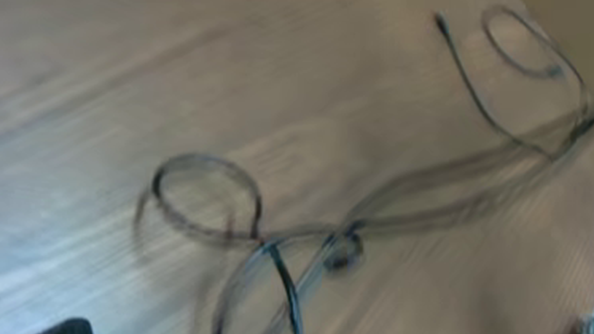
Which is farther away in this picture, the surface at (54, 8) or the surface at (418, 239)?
The surface at (418, 239)
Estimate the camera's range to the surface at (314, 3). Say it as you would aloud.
Twenty-three inches
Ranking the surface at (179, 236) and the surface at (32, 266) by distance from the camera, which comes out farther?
The surface at (179, 236)
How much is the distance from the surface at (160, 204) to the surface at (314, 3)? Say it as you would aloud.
Twelve inches
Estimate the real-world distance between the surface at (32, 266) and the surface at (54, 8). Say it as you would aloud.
Eight inches
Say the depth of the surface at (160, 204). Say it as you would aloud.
Sixteen inches
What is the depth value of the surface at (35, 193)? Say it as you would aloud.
Fifteen inches
